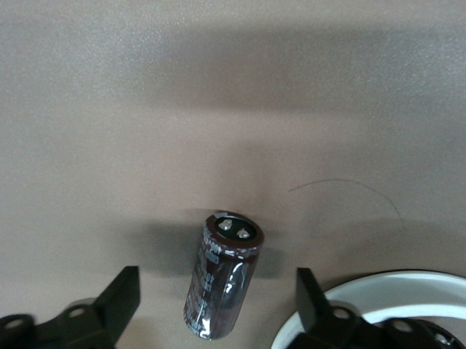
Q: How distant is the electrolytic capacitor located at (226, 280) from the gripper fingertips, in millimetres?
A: That's about 35 millimetres.
